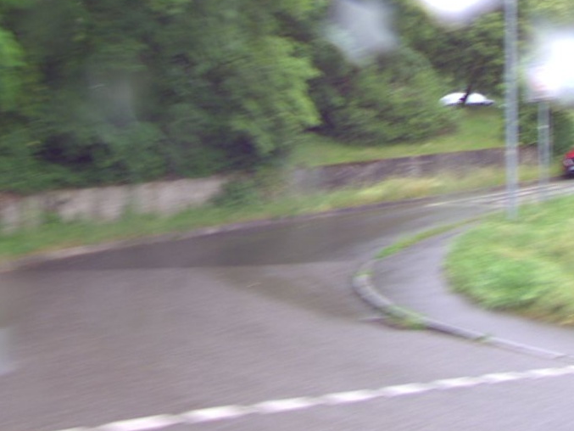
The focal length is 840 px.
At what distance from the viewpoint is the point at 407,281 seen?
13841mm

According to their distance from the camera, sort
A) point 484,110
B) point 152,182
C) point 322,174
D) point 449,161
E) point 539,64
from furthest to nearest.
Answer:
1. point 484,110
2. point 449,161
3. point 322,174
4. point 152,182
5. point 539,64

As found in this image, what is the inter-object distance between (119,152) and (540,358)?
46.8 ft

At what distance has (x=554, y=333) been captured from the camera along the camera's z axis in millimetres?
10904

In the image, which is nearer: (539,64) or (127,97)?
(539,64)

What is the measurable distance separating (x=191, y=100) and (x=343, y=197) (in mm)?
5622

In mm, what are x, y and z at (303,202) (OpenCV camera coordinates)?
(481, -379, 25481)

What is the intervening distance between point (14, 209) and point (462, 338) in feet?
37.8

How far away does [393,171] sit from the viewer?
2840 cm

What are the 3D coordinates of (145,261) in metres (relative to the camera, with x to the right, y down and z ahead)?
(-2.75, 0.86, 16.11)

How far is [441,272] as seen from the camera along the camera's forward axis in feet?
47.3

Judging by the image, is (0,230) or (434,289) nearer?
(434,289)

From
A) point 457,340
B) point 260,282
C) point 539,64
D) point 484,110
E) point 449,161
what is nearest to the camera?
point 457,340

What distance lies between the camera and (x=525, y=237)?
14.6m

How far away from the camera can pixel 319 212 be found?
2534 centimetres

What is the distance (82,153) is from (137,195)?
178 cm

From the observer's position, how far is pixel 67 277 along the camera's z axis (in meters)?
14.0

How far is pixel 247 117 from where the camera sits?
24082 millimetres

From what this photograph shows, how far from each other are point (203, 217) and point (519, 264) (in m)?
10.9

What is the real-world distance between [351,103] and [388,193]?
4.68 meters

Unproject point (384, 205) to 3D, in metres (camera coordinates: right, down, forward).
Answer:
(3.04, -0.28, 27.01)

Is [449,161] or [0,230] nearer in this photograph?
[0,230]

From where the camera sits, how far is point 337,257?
17.1 metres
